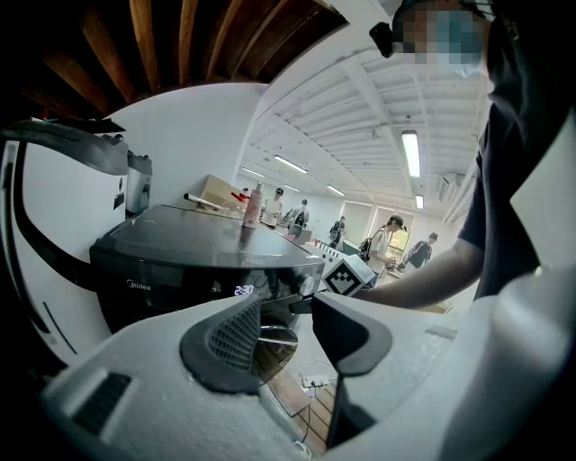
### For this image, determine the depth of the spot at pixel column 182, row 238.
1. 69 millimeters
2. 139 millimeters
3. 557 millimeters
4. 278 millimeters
4.

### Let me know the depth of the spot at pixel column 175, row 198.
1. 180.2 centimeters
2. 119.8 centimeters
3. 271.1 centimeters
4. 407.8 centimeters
2.

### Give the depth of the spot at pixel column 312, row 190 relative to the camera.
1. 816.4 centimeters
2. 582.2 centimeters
2.

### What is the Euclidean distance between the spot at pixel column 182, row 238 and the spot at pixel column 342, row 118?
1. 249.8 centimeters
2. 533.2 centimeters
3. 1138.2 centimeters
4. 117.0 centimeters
1.

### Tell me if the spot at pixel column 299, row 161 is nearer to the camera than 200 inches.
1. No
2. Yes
2.

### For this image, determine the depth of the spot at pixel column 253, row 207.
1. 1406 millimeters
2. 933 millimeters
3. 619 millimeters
3.

